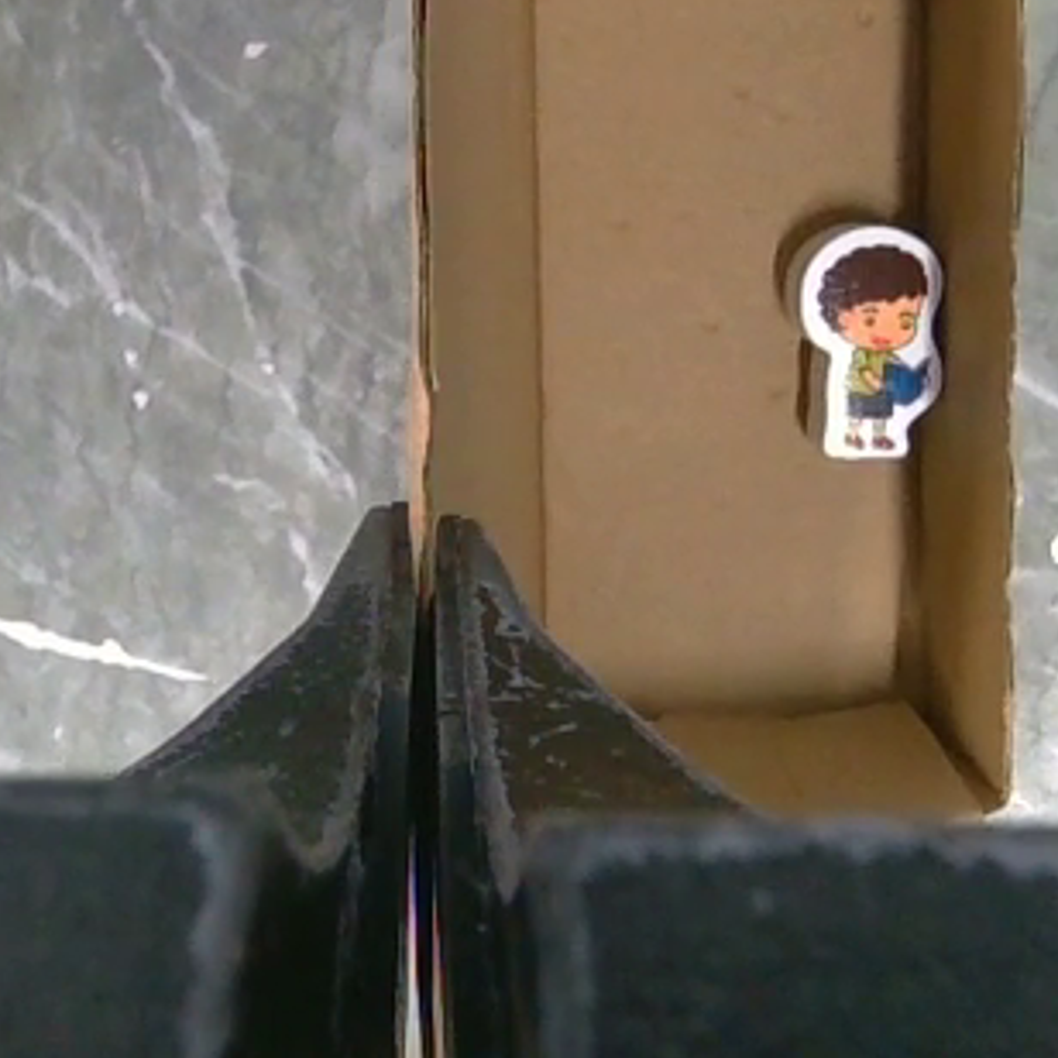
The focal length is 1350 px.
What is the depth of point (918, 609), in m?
0.306
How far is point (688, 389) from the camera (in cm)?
30.6
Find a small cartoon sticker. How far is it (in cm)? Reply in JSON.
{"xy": [870, 293], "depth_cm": 28.5}
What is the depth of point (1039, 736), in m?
0.311
